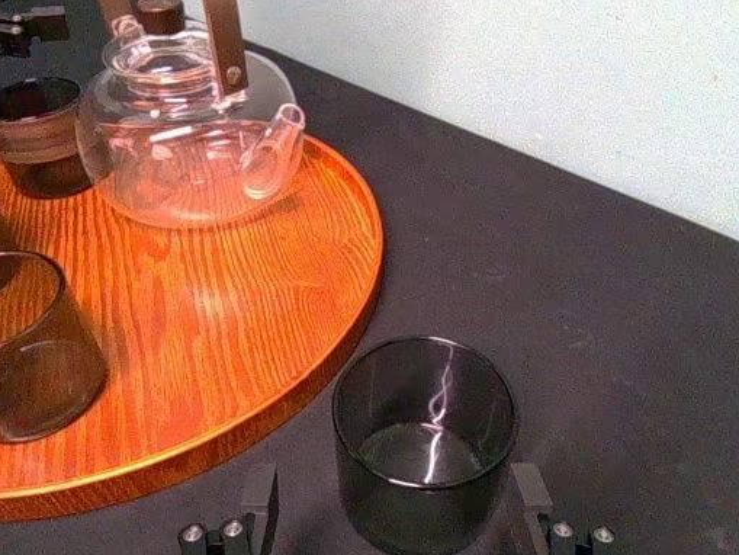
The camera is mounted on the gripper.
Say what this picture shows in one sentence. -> A gripper is positioned around a dark glass cup next to a wooden tray holding a glass teapot and more cups.
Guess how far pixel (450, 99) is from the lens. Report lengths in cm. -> 48.1 cm
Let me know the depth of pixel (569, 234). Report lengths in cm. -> 36.4 cm
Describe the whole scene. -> A round wooden tray with a clear glass teapot and dark tinted glass cups sits on a dark surface beside a pale wall. Another dark glass cup stands off the tray, between the jaws of a gripper at the bottom edge. Part of another black mechanical device shows in the top left corner.
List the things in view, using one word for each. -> Teapot, tray, cups, gripper, table, wall
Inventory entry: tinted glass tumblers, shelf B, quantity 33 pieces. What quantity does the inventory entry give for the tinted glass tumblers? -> 33 pieces
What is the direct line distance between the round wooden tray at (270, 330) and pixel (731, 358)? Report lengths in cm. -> 23.6 cm
